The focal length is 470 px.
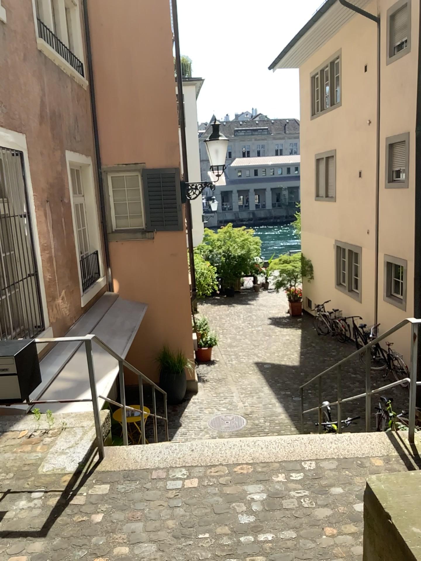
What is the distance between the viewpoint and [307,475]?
2.96 m

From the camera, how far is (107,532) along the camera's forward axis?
2568 mm

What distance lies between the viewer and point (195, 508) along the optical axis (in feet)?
8.88

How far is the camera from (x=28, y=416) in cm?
398

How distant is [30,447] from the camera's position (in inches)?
137

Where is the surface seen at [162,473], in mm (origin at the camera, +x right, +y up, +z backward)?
(-319, -1266, -3049)

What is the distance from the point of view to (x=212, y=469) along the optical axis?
10.1ft

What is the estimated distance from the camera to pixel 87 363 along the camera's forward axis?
3.19 meters

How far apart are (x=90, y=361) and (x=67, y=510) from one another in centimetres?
92

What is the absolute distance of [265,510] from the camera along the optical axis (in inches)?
105

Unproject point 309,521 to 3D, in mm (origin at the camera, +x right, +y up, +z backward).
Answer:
(531, -1318, -2543)

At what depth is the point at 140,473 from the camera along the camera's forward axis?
3061 mm

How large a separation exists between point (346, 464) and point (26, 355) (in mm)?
2178

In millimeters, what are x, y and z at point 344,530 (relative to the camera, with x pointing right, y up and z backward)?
(697, -1319, -2457)
